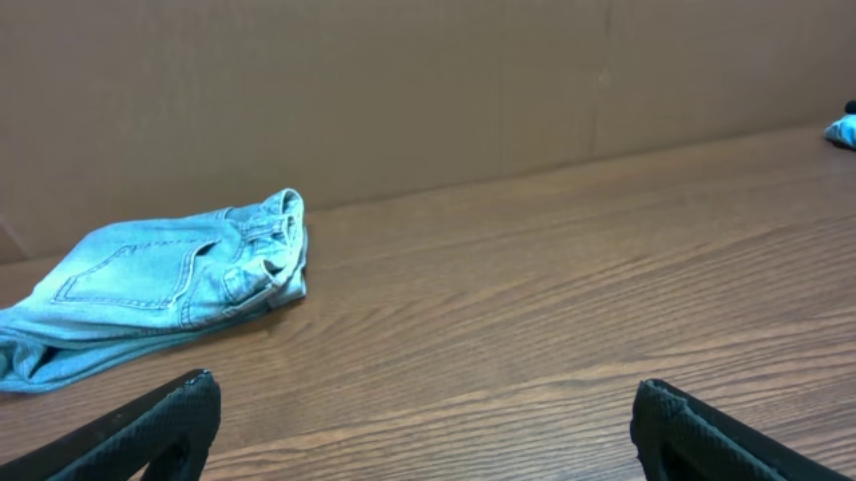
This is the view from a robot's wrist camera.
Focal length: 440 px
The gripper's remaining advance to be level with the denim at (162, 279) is 28.9 centimeters.
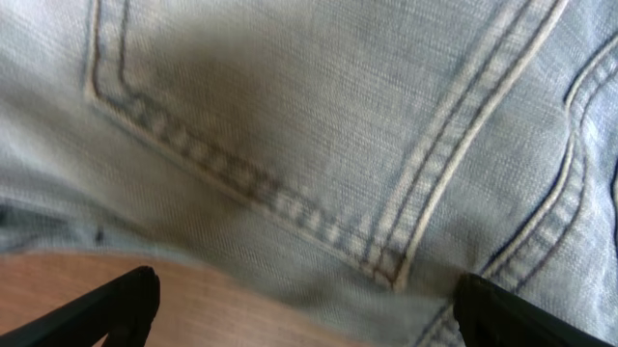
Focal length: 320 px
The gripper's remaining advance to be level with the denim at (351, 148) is 1.8 centimeters.
